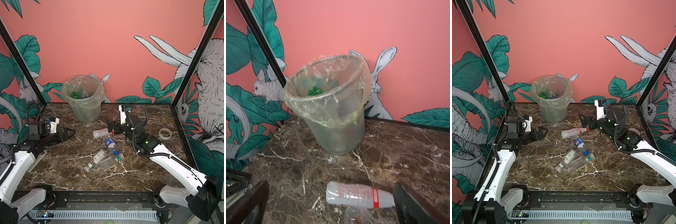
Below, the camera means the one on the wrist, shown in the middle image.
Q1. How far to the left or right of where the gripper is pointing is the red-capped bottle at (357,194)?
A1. Right: 8 cm

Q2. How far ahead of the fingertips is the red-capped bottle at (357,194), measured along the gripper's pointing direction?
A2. 15 cm

